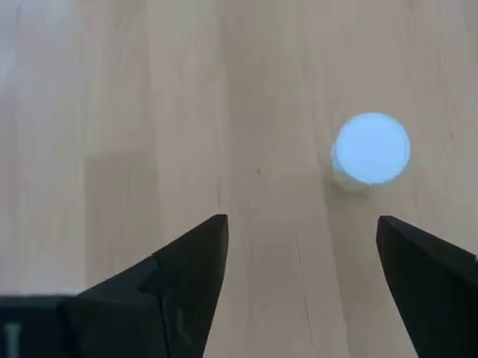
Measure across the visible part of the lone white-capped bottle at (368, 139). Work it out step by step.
Actual size: about 2.5 cm
Endpoints: (366, 114), (374, 184)
Apparent size = sqrt((374 - 366)^2 + (184 - 114)^2) = 70 px
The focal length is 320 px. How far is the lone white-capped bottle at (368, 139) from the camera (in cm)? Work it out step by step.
Distance from the camera = focal length * actual size / apparent size = 320 * 2.5 / 70 = 11.4 cm
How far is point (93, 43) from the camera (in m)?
0.21
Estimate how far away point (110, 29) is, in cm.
21.0
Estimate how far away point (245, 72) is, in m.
0.19
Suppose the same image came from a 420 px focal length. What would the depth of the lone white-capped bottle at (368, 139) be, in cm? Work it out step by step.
Distance from the camera = focal length * actual size / apparent size = 420 * 2.5 / 70 = 15.0 cm
